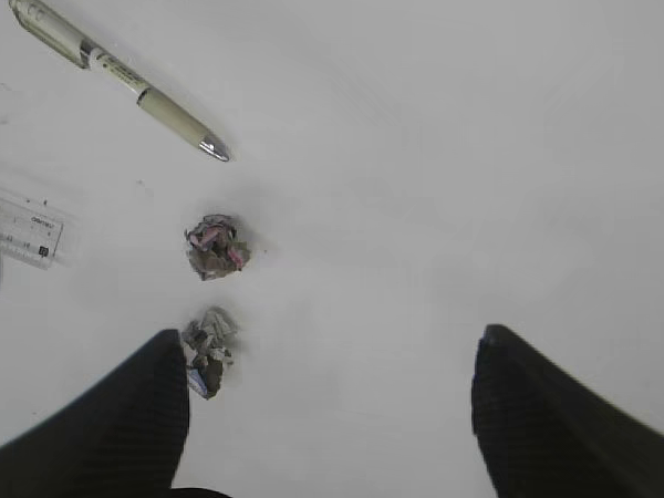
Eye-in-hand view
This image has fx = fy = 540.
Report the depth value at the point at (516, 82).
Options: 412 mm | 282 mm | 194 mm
282 mm
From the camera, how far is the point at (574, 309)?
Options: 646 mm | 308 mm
308 mm
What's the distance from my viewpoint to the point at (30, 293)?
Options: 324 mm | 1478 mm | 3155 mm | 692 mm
324 mm
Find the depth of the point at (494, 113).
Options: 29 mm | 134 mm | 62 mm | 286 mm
286 mm
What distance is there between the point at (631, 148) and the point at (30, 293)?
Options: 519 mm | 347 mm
347 mm
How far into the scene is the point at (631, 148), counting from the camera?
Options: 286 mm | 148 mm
286 mm
